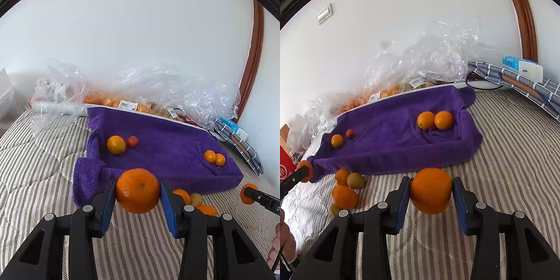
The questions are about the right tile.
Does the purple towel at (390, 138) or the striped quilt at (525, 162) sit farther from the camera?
purple towel
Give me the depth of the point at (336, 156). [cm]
26.7
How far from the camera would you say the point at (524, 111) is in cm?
21.7
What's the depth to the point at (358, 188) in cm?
18.2
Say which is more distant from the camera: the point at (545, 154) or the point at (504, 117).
point at (504, 117)
